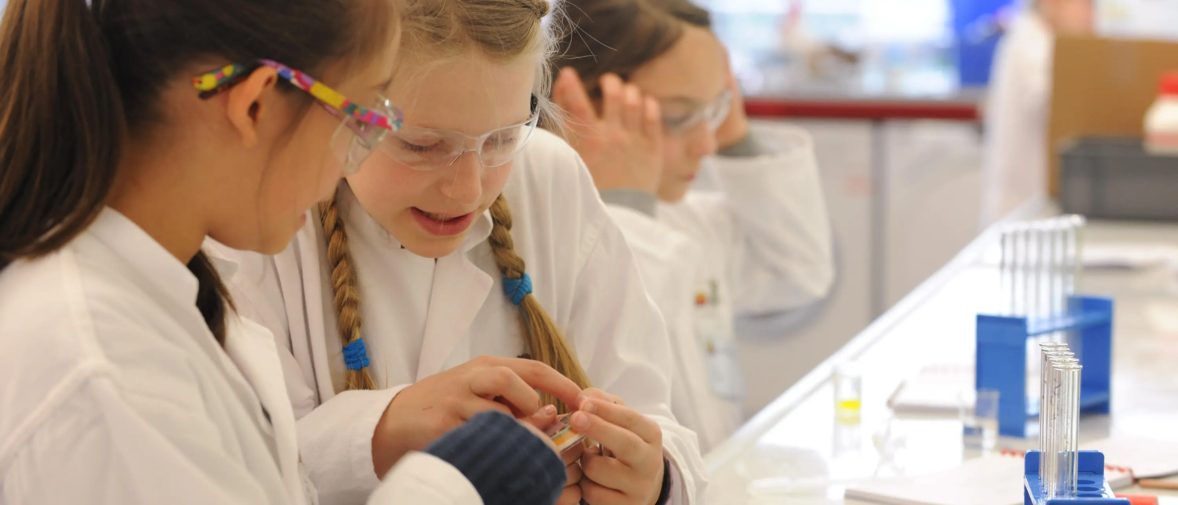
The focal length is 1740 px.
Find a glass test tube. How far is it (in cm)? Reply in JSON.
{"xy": [1057, 423], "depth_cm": 140.2}
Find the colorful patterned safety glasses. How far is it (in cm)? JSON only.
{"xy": [305, 84], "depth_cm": 124.8}
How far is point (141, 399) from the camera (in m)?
1.15
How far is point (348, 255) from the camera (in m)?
1.60
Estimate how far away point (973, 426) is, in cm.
176.2
